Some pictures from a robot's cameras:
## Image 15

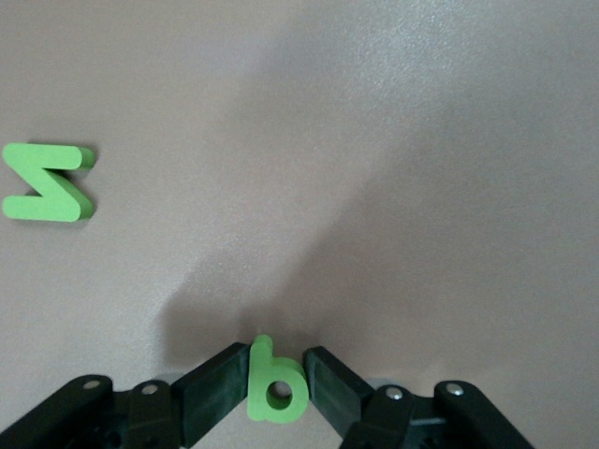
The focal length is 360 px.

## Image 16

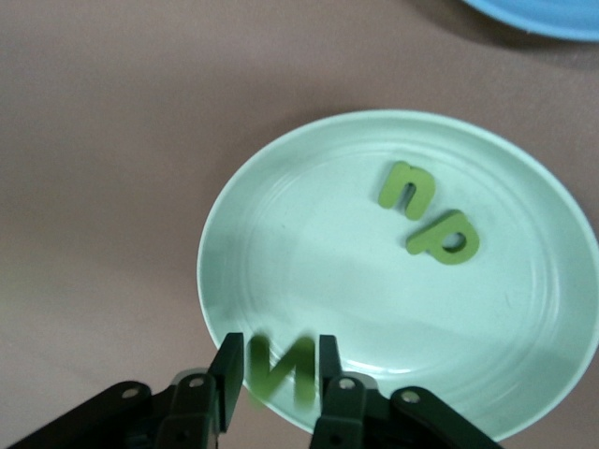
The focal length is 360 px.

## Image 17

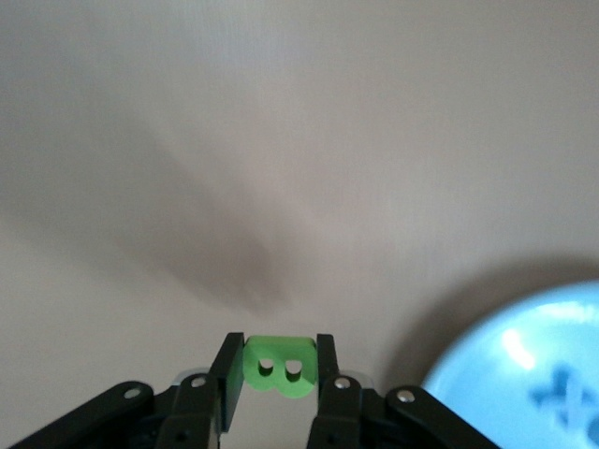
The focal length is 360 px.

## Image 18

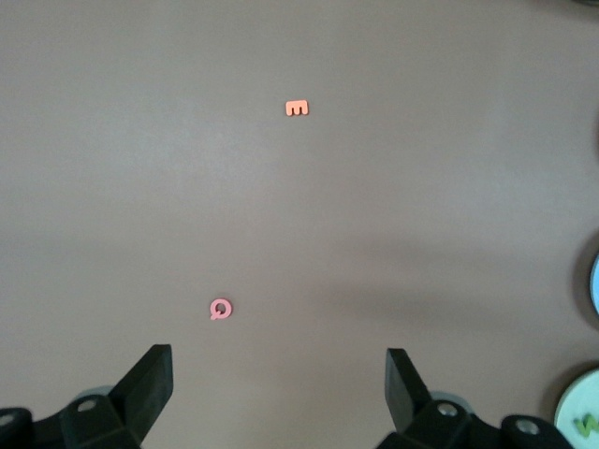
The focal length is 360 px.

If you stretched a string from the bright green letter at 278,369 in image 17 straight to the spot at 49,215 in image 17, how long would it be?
~150mm
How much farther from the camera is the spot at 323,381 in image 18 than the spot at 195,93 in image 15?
441mm
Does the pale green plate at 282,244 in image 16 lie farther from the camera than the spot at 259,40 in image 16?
Yep
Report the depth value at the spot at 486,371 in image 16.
~205mm
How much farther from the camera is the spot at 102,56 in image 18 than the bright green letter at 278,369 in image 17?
395mm
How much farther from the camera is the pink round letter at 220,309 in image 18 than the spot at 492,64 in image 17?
393mm
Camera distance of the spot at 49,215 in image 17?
~194mm
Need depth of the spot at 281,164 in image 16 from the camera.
~183mm
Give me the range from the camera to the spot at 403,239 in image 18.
~564mm
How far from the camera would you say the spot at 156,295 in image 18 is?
~574mm
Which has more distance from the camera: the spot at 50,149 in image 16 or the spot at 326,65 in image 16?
The spot at 50,149 in image 16
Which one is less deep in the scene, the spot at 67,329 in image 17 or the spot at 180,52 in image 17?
The spot at 180,52 in image 17
